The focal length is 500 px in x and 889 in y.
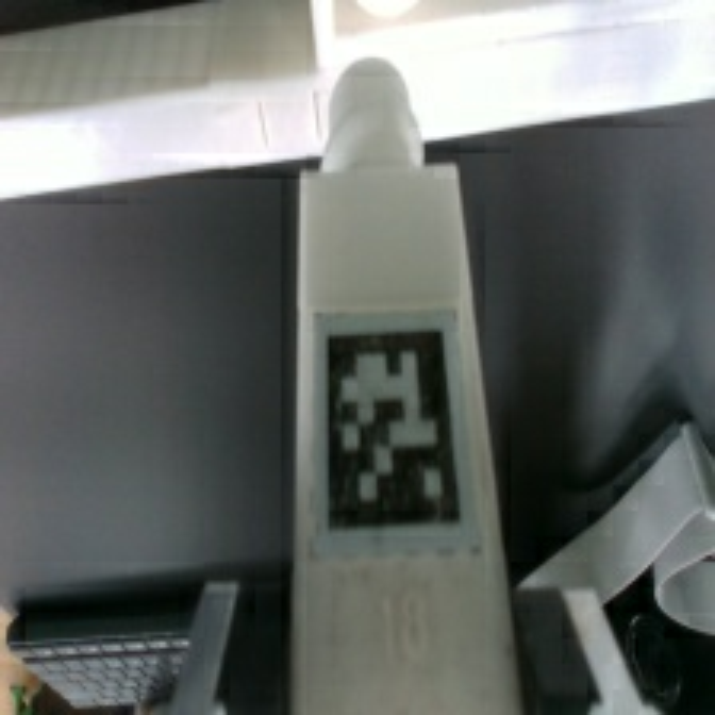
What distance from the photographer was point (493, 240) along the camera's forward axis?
0.25 metres

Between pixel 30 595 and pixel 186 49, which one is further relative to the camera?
pixel 30 595

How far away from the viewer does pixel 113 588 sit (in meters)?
0.43

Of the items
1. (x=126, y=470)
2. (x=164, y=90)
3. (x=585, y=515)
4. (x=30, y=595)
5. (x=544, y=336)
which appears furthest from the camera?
(x=30, y=595)

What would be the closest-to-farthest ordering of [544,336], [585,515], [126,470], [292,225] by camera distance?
1. [292,225]
2. [544,336]
3. [126,470]
4. [585,515]

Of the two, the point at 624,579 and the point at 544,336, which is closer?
the point at 544,336

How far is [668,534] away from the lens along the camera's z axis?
330mm

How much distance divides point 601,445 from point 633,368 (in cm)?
5.0

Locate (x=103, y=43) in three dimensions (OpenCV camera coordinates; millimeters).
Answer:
(-94, -63, 185)

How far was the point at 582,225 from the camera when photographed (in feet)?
0.81

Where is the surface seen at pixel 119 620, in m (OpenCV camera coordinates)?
(-0.216, 0.134, 0.449)

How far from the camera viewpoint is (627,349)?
294 mm

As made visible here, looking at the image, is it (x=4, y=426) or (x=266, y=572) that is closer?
(x=4, y=426)

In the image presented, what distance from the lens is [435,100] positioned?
178mm

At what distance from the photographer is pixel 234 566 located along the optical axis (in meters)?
0.42

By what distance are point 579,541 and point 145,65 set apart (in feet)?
1.11

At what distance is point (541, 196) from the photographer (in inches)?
9.35

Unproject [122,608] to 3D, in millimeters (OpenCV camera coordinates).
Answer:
(-214, 129, 452)

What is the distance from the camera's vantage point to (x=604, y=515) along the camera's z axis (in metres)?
0.37

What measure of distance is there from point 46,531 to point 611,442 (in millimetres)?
410

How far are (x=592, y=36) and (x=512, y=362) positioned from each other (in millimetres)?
144

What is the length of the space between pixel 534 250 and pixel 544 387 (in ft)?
0.24

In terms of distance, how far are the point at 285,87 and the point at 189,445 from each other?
19.7cm
